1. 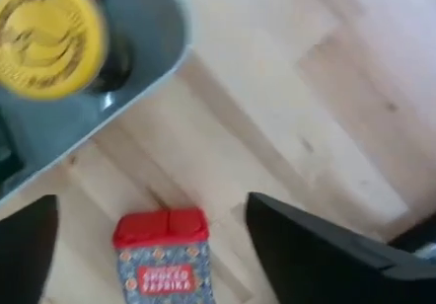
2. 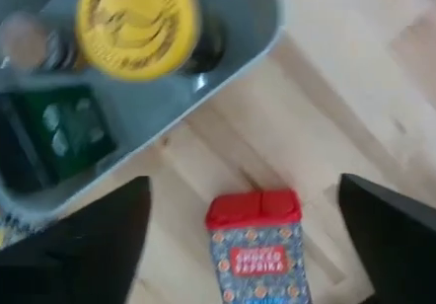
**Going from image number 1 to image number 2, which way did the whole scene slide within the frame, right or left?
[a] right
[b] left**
a

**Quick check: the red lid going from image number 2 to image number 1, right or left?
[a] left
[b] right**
a

